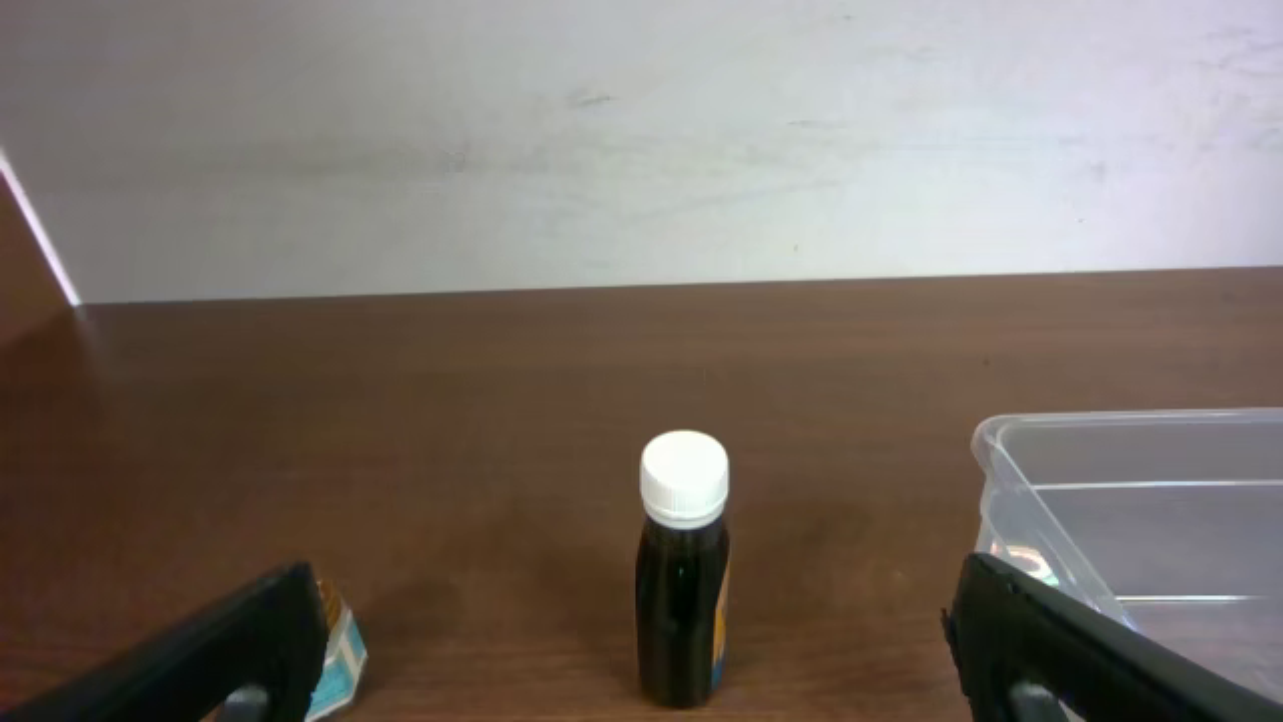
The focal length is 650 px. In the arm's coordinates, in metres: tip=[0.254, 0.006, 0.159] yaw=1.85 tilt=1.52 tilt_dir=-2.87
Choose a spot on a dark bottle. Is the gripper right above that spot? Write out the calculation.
Dark bottle: at (684, 554)
Going straight down, the gripper lands: below the picture
Offset right in the picture ≈ 0.012 m
Offset up in the picture ≈ 0.094 m
Picture right, in the arm's axes = (cos(yaw), sin(yaw)) = (cos(1.85), sin(1.85)) = (-0.276, 0.961)
Picture up, in the arm's axes = (-sin(yaw), cos(yaw)) = (-0.961, -0.276)
Move = offset right × picture right + offset up × picture up = 0.012 × (-0.276, 0.961) + 0.094 × (-0.961, -0.276) = (-0.094, -0.014) m
Target = tip + move = (0.254, 0.006) + (-0.094, -0.014) = (0.160, -0.008) m
Distance to move = √((-0.094)² + (-0.014)²) = 0.095 m
Lined up (within 0.02 m)? 0.095 ≥ 0.02, so no
